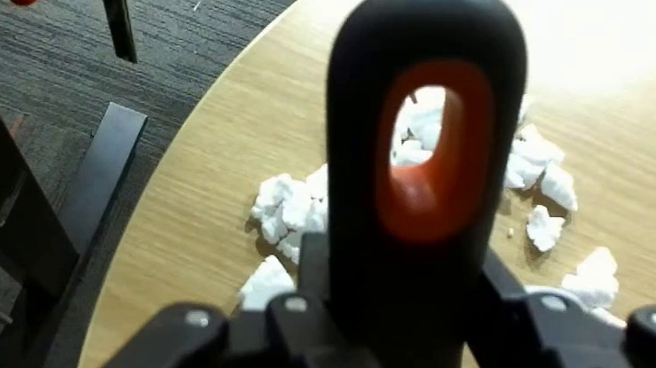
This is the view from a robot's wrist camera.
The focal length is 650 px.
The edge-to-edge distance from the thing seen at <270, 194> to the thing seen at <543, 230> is 6.3 inches.
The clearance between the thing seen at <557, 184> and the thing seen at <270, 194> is 6.7 inches.
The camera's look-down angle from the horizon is 66 degrees.
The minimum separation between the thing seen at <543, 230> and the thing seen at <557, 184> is 0.4 inches.
